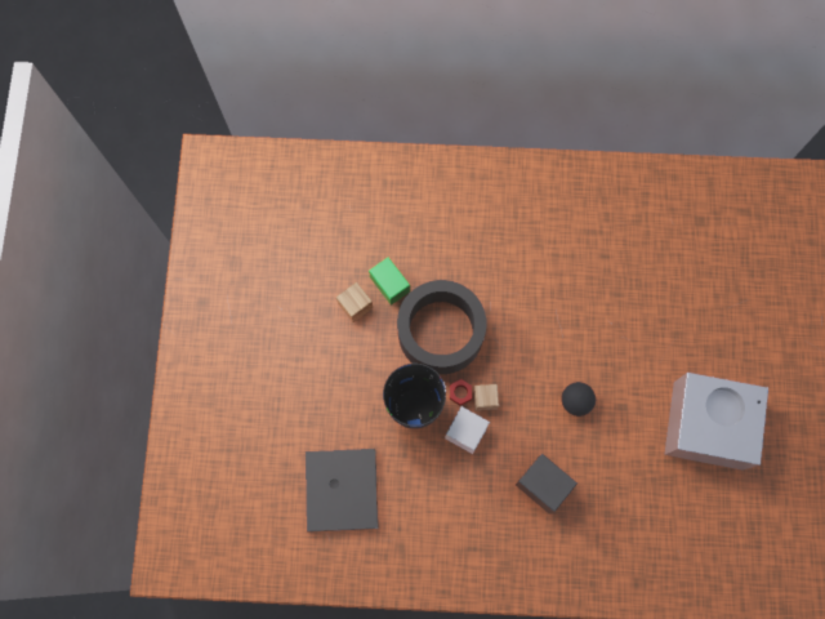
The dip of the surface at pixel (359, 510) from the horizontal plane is 0°.
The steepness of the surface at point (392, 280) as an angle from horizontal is 0°.
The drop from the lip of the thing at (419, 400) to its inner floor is 9.2 cm.
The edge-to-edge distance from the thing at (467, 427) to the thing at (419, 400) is 1.9 cm.
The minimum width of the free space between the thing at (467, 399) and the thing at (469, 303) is 1.3 cm.
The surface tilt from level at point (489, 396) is 0°.
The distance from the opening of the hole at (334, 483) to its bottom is 0.4 cm.
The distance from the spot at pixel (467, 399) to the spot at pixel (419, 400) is 5.6 cm.
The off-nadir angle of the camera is 15°.
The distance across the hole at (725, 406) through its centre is 4.4 cm.
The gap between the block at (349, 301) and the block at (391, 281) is 1.9 cm.
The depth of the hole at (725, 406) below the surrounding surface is 1.4 cm.
